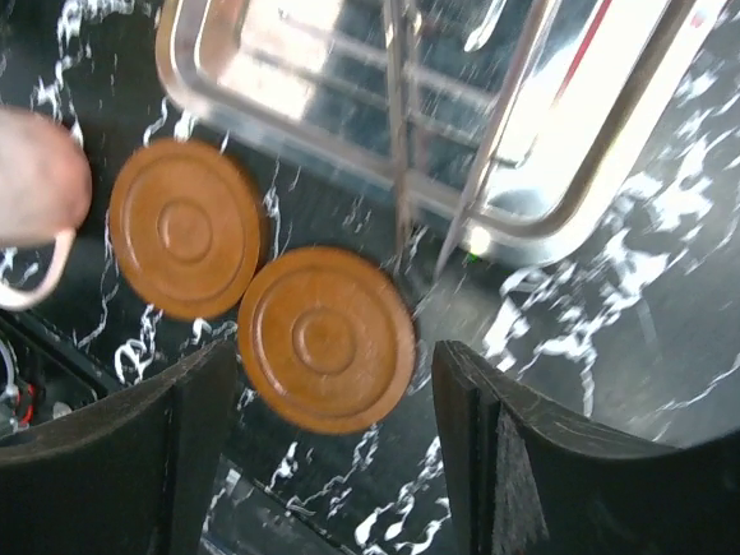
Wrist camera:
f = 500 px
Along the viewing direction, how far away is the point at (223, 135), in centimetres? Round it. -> Close to 29 cm.
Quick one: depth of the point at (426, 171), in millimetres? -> 260 mm from the camera.
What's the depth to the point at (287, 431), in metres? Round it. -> The point at (287, 431) sits about 0.32 m away.
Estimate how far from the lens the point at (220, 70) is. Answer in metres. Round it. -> It's about 0.29 m away.
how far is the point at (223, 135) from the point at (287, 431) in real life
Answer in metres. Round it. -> Roughly 0.19 m.
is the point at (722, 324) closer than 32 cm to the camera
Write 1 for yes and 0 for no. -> 1
